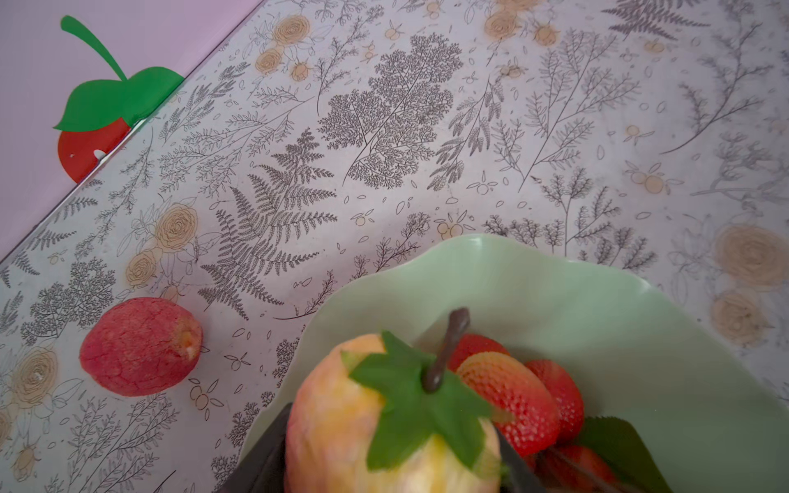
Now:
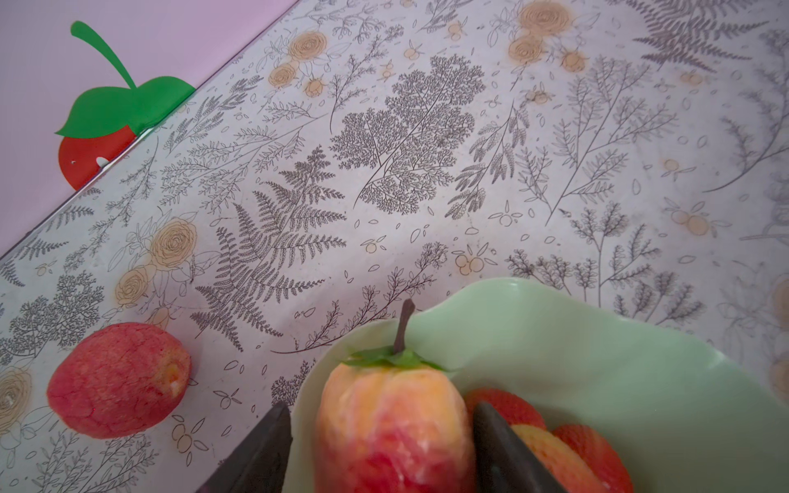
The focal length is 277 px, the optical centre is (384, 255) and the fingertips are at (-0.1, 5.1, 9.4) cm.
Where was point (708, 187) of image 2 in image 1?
[665, 149]
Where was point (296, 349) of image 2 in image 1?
[296, 314]
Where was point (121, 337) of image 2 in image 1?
[140, 308]
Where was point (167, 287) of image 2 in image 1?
[174, 267]
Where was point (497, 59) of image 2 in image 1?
[474, 36]
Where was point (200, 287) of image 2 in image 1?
[205, 265]
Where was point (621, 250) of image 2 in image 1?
[585, 211]
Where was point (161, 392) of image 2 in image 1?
[179, 355]
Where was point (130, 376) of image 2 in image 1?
[151, 340]
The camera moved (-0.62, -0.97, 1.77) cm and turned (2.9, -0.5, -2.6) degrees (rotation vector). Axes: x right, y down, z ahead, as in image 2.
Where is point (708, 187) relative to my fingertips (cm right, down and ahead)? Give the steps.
Match in image 1: (665, 149)
Lens distortion: small
Corrected for the turn = (665, 149) rotated by (-2.9, 0.5, 2.6) degrees = (669, 177)
Disparity in x = 669 - 708 = -39 px
Pixels from centre = 669 - 384 = 285 px
Depth = (focal length × move right - pixels from centre × move ahead) / disparity = (277 × (-0.62) - 285 × 1.77) / (-39) = (-171.74 - 504.45) / (-39) = -676.19 / (-39) = 17.3 cm
Right of the camera ≈ 20.3 cm
Down from the camera ≈ -4.0 cm
From the fingertips = (right, down, depth) - fingertips = (20.3, -4.0, 17.3) - (-0.1, 5.1, 9.4) = (20.4, -9.1, 7.9) cm
Would the fingertips close on that exact spot? no
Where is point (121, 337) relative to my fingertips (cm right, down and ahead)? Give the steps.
Match in image 1: (140, 308)
Lens distortion: small
Corrected for the turn = (140, 308) rotated by (-2.9, 0.5, 2.6) degrees = (139, 311)
Disparity in y = 311 - 337 = -26 px
Pixels from centre = 311 - 255 = 56 px
Depth = (focal length × move down - pixels from centre × move ahead) / disparity = (277 × (-0.97) - 56 × 1.77) / (-26) = (-268.69 - 99.12) / (-26) = -367.81 / (-26) = 14.1 cm
Right of the camera ≈ -13.4 cm
Down from the camera ≈ 3.9 cm
From the fingertips = (right, down, depth) - fingertips = (-13.4, 3.9, 14.1) - (-0.1, 5.1, 9.4) = (-13.3, -1.2, 4.7) cm
Would the fingertips close on that exact spot? no
